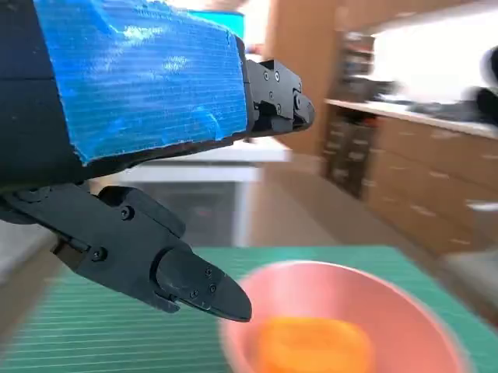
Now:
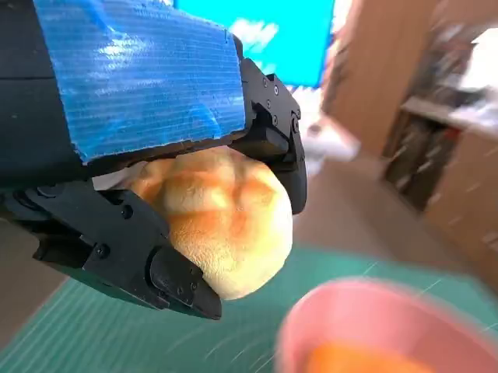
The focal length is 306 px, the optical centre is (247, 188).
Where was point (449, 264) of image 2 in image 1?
[391, 236]
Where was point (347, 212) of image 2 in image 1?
[295, 208]
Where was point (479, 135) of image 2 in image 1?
[393, 118]
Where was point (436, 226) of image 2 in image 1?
[374, 205]
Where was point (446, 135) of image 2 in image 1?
[366, 122]
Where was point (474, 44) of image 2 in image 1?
[373, 41]
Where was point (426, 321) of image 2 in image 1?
[350, 280]
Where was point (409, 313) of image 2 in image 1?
[336, 277]
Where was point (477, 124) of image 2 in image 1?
[389, 109]
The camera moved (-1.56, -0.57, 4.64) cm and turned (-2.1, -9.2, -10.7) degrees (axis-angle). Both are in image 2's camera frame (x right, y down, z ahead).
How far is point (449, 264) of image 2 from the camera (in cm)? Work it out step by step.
In image 1: (391, 236)
Lens distortion: small
Corrected for the turn = (391, 236) rotated by (2.1, 9.2, 10.7) degrees = (443, 261)
Shift in x = 443 - 449 = -6 px, too small to triangulate
Depth by eye ~ 178.2 cm
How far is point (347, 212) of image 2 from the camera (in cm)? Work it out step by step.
In image 1: (295, 208)
Lens distortion: small
Corrected for the turn = (295, 208) rotated by (2.1, 9.2, 10.7) degrees = (343, 211)
Shift in x = 343 - 347 = -4 px, too small to triangulate
Depth by eye ~ 216.4 cm
